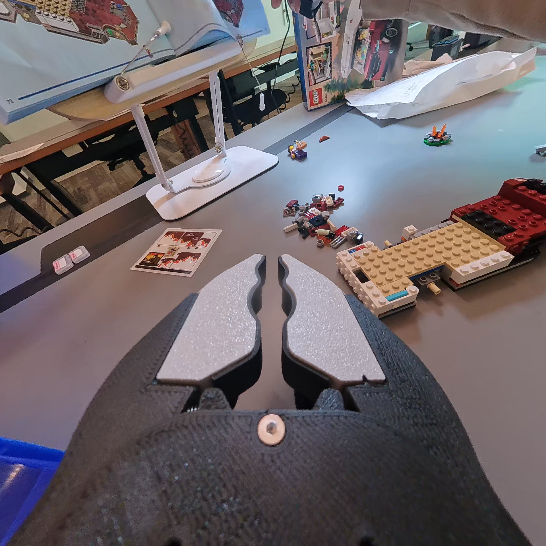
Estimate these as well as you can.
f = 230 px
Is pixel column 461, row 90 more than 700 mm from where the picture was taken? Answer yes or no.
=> No
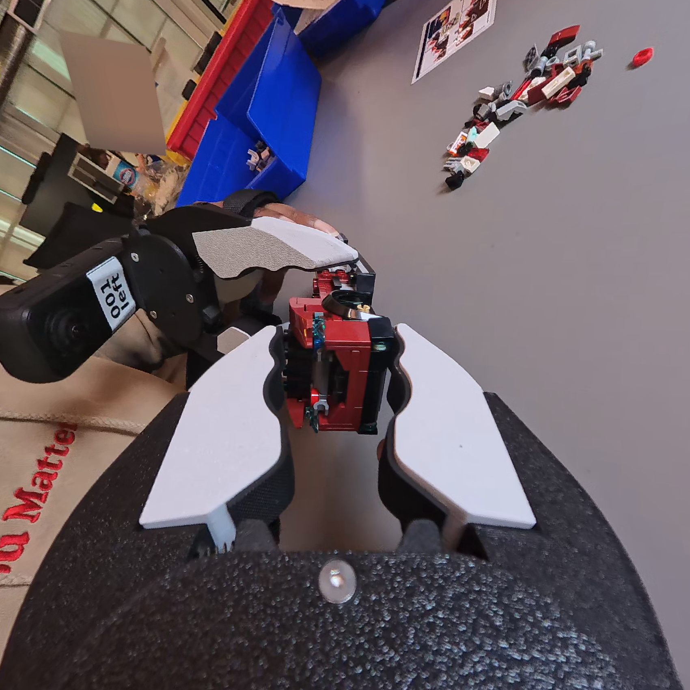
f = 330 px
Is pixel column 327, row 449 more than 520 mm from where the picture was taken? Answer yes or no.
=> No
